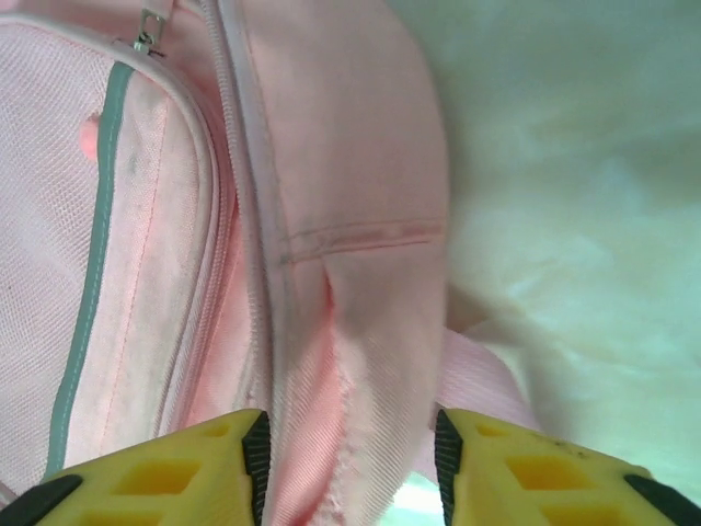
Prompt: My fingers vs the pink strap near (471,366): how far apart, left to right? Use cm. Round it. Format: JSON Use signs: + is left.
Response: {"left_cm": -4}

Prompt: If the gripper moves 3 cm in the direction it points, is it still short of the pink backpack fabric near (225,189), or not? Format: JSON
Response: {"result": true}

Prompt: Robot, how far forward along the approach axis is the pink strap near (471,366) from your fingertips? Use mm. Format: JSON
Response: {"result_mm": 39}

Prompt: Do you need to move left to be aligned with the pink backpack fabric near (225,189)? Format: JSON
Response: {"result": true}

